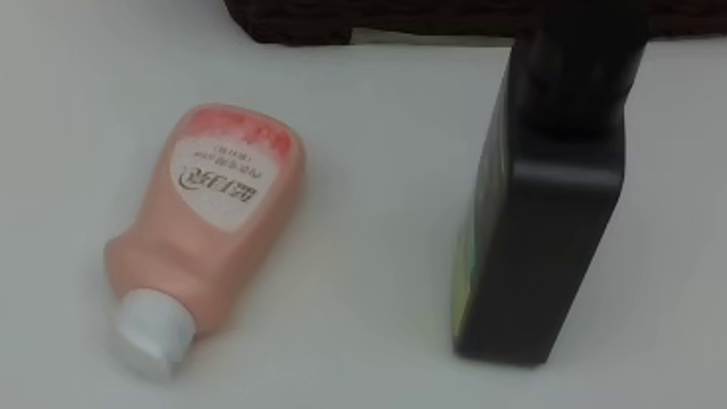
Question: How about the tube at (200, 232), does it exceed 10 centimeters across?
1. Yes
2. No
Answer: 2

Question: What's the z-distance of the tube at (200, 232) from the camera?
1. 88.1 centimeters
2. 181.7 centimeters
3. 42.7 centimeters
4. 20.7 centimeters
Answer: 3

